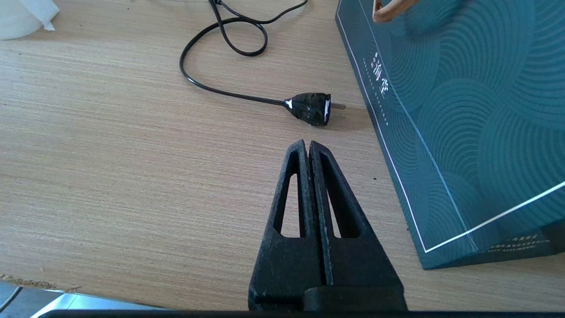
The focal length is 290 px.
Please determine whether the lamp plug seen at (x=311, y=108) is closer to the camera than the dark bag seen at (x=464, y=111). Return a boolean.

false

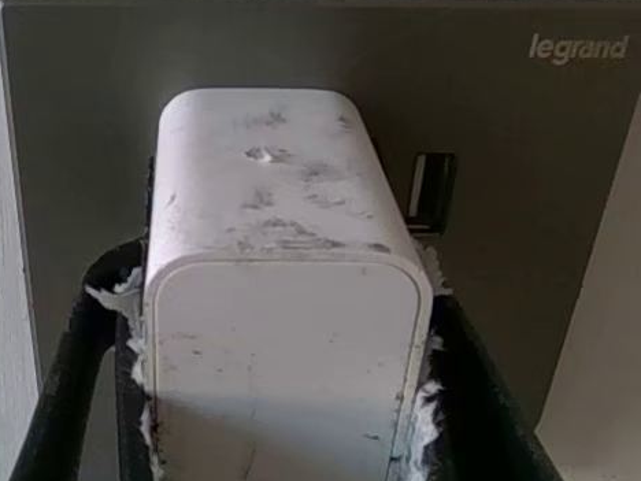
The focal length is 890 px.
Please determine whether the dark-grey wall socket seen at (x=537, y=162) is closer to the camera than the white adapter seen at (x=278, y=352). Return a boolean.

false

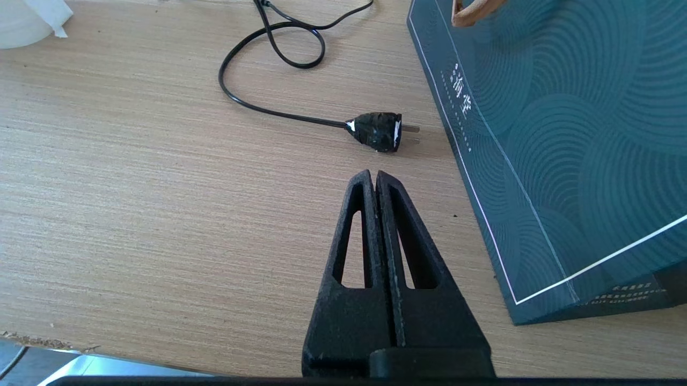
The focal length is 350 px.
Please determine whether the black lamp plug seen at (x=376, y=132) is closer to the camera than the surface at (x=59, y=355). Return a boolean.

false

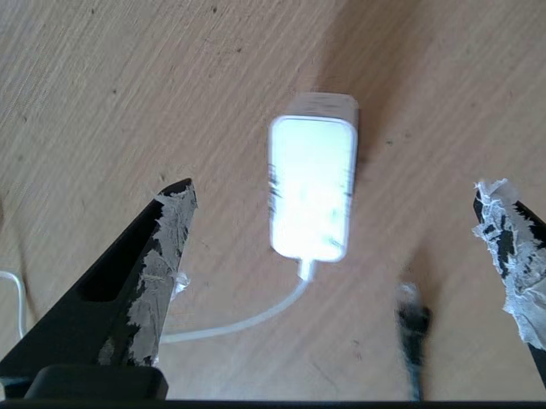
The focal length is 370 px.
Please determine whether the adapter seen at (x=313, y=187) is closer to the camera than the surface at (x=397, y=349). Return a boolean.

true

